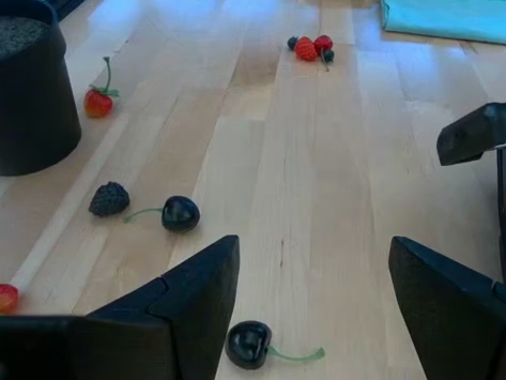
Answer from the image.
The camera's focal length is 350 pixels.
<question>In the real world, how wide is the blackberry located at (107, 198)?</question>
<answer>~2.7 centimeters</answer>
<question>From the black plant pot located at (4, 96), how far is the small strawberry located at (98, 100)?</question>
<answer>~9.9 centimeters</answer>
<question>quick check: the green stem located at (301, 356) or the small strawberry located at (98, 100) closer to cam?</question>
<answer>The green stem</answer>
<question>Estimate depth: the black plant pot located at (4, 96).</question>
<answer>~21.7 centimeters</answer>
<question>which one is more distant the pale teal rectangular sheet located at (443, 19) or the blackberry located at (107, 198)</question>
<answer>The pale teal rectangular sheet</answer>
